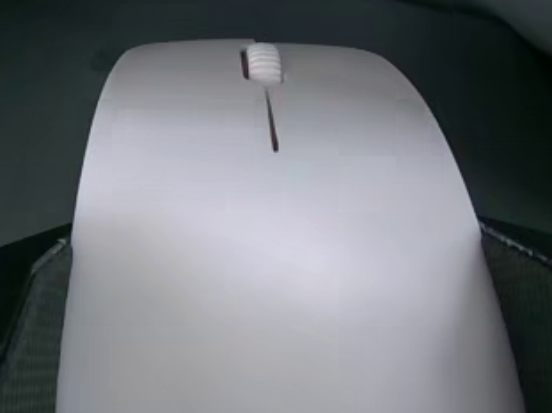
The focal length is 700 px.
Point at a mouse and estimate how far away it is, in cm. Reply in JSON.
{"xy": [290, 410], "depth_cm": 7.7}
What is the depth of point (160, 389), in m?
0.08
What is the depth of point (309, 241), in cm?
8.8
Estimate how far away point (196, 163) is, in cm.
9.7
